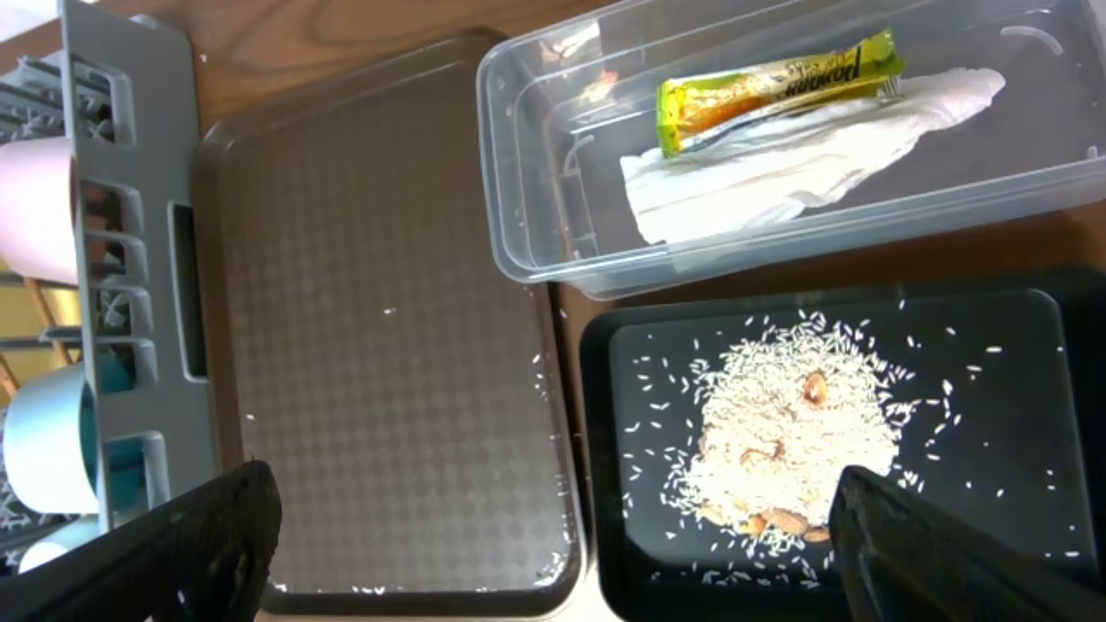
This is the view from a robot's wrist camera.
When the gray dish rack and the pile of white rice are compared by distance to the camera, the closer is the pile of white rice.
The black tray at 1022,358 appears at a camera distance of 30.1 centimetres.
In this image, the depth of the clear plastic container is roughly 36.7 centimetres.
